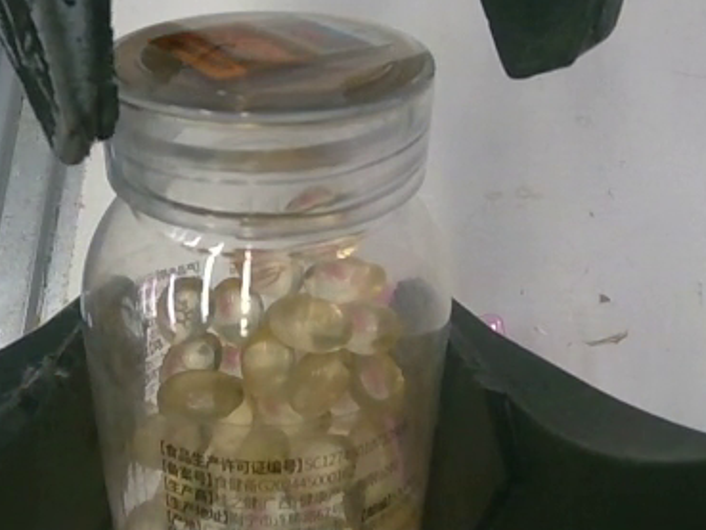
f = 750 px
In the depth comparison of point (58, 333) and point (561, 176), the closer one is point (58, 333).
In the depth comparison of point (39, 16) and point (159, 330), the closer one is point (39, 16).
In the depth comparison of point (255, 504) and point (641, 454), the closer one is point (641, 454).
